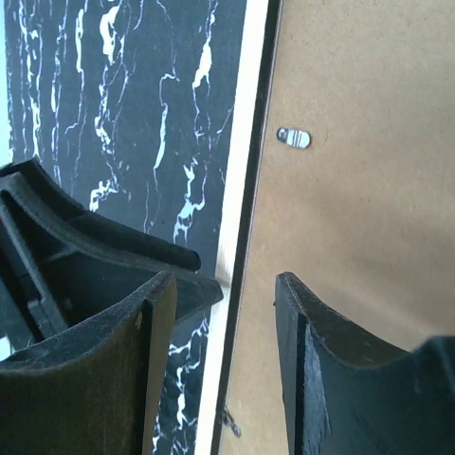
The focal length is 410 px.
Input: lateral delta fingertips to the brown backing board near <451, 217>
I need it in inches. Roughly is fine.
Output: right 4
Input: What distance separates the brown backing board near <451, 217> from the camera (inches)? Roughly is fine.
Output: 6
